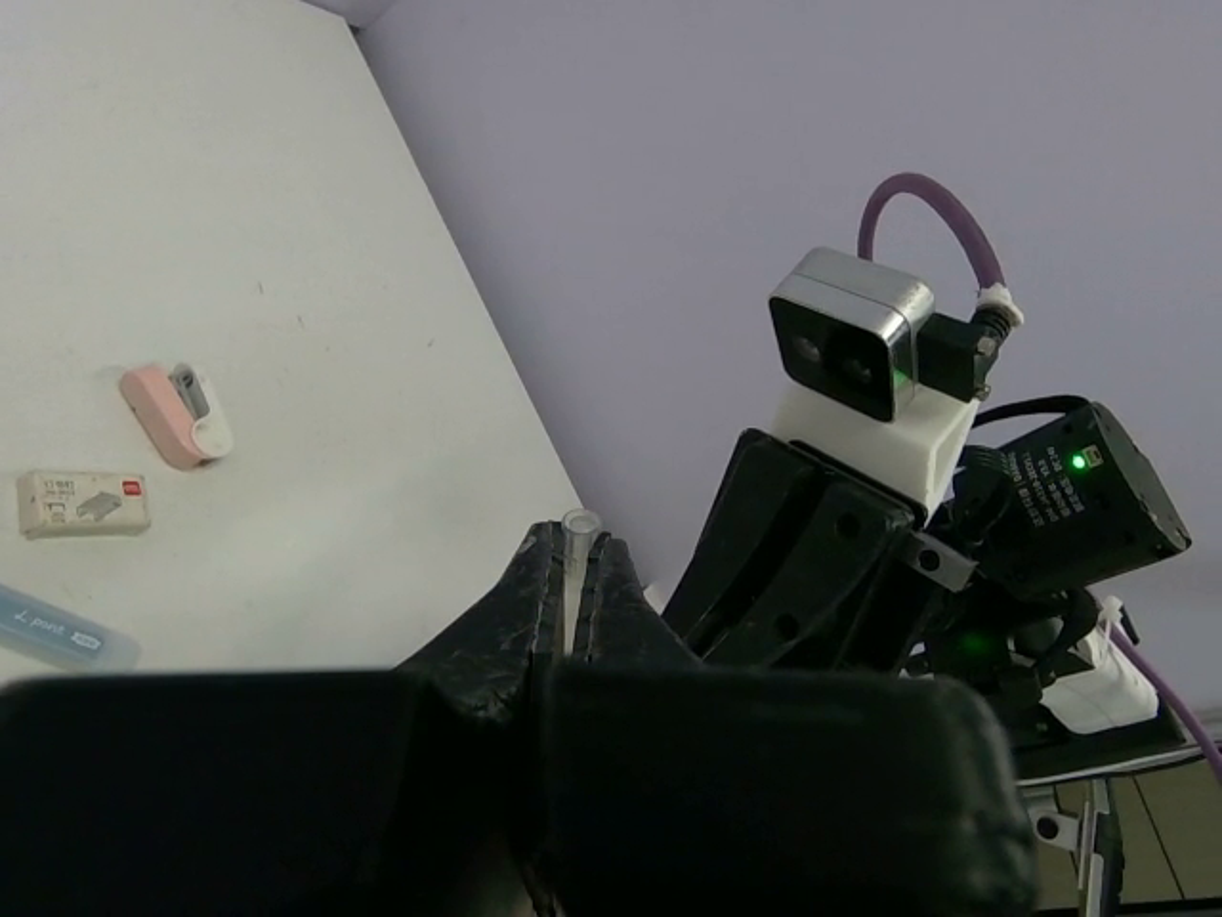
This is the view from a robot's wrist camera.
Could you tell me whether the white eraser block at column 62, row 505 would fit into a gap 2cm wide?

Nope.

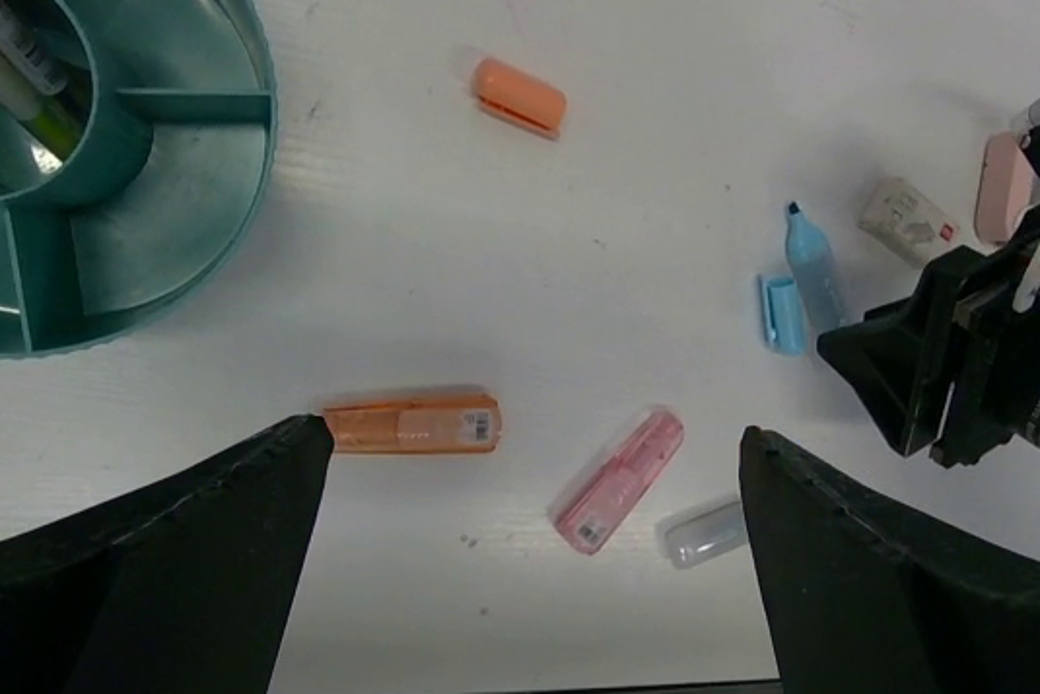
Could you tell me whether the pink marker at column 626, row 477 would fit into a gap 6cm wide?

Yep.

